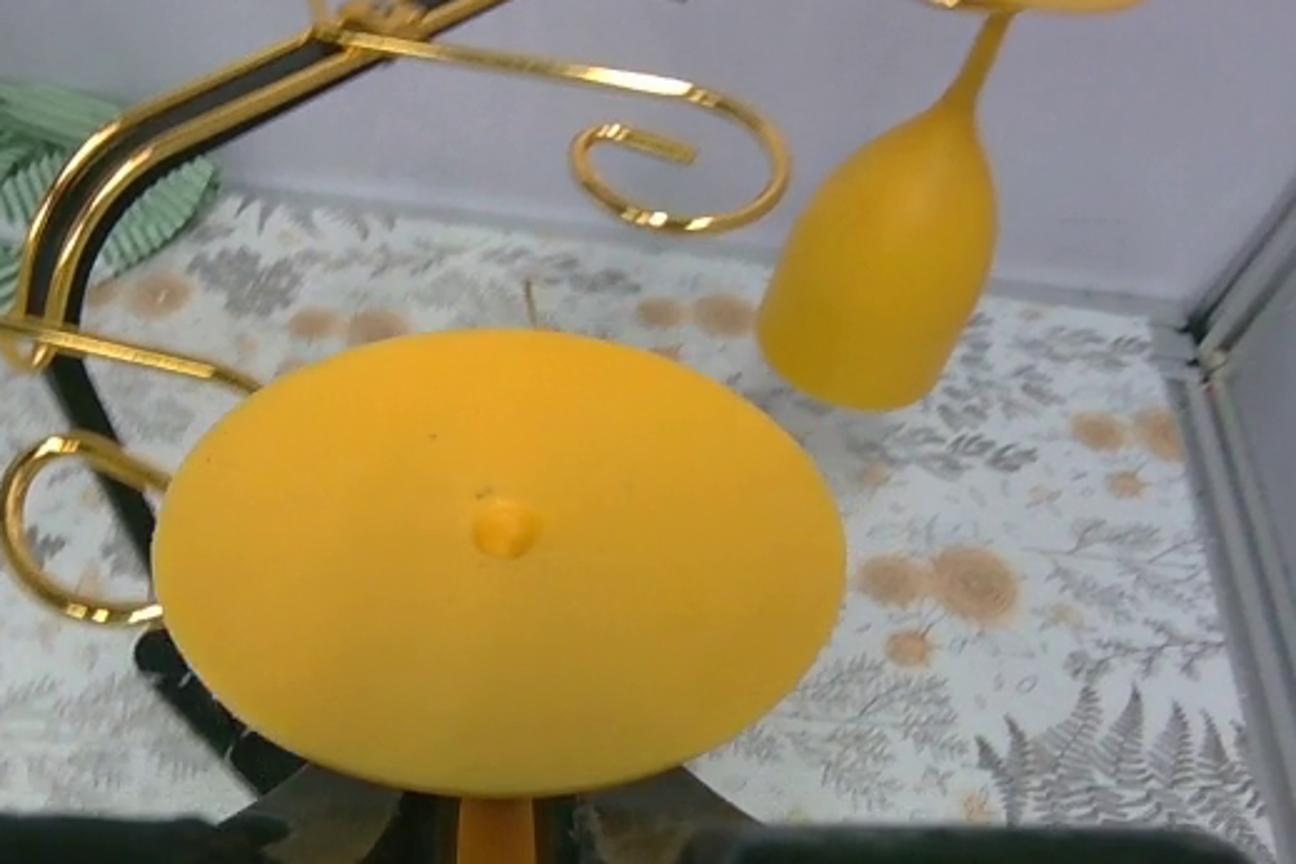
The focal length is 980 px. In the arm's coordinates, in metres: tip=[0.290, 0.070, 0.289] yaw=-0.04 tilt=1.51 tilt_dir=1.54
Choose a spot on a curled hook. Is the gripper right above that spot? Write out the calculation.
Curled hook: pixel (393, 18)
Spot straight below the gripper: (501, 645)
Gap right in the picture ≈ -0.032 m
Gap up in the picture ≈ 0.200 m
Picture right, in the arm's axes = (cos(yaw), sin(yaw)) = (cos(-0.04), sin(-0.04)) = (0.999, -0.040)
Picture up, in the arm's axes = (-sin(yaw), cos(yaw)) = (0.040, 0.999)
Move = gap right × picture right + gap up × picture up = -0.032 × (0.999, -0.040) + 0.200 × (0.040, 0.999) = (-0.024, 0.201) m
Target = tip + move = (0.290, 0.070) + (-0.024, 0.201) = (0.266, 0.271) m
Length of the move = √((-0.024)² + 0.201²) = 0.202 m
Lined up (within 0.02 m)? 0.202 ≥ 0.02, so no
